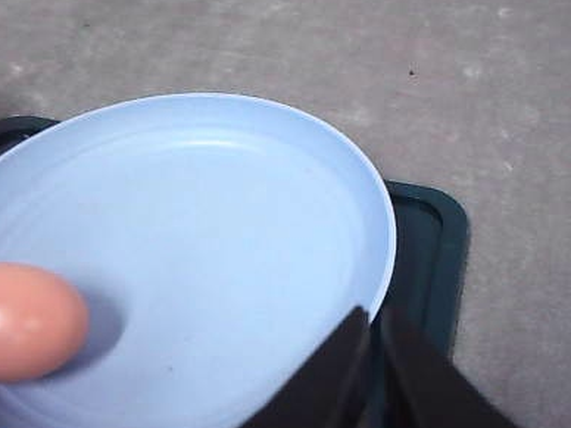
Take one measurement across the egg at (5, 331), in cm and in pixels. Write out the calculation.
Real size ~ 4.3 cm
Opposite edges: (5, 264), (5, 383)
Apparent size = 383 - 264 = 119 px
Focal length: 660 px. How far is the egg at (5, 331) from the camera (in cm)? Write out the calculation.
Depth = focal length * real size / apparent size = 660 * 4.3 / 119 = 23.8 cm
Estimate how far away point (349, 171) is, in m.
0.319
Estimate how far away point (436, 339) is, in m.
0.279
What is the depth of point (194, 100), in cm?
35.0
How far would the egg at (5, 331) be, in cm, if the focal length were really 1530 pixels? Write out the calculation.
Depth = focal length * real size / apparent size = 1530 * 4.3 / 119 = 55.3 cm
